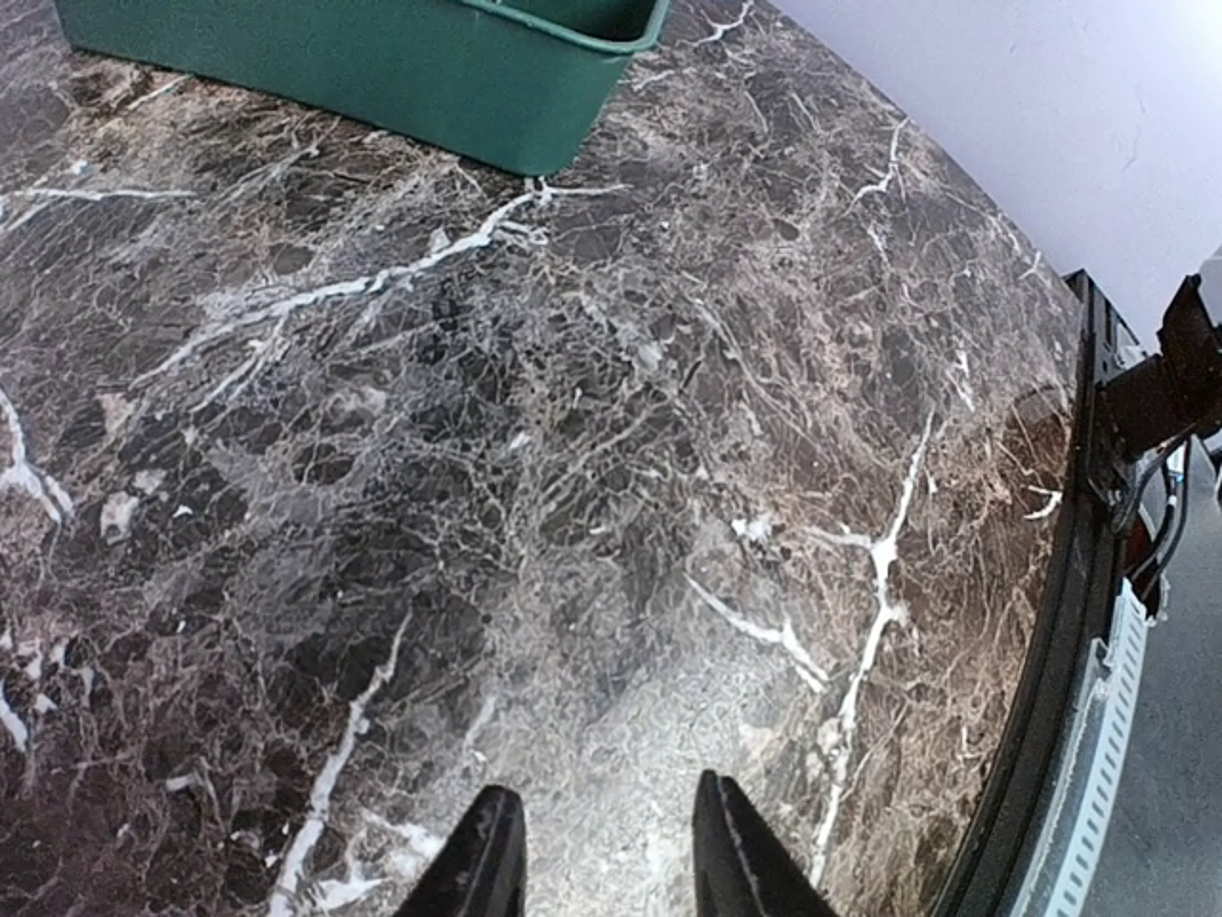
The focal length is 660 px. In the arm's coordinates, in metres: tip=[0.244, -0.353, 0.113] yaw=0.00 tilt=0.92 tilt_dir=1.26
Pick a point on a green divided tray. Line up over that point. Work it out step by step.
Green divided tray: at (503, 85)
Where the gripper would land: (479, 778)
Gap right in the image ≈ -0.020 m (measured parallel to the ground, though from here the point appears right of the landing spot)
Gap up in the image ≈ 0.235 m
Image right, in the arm's axes = (cos(yaw), sin(yaw)) = (cos(0.00), sin(0.00)) = (1.000, 0.000)
Image up, in the arm's axes = (-sin(yaw), cos(yaw)) = (0.000, 1.000)
Move = gap right * image right + gap up * image up = -0.020 * (1.000, 0.000) + 0.235 * (0.000, 1.000) = (-0.020, 0.235) m
New position = tip + move = (0.244, -0.353) + (-0.020, 0.235) = (0.224, -0.118) m
Length of the move = sqrt((-0.020)^2 + 0.235^2) = 0.236 m
Already lined up (within 0.02 m)? 0.236 >= 0.02, so no
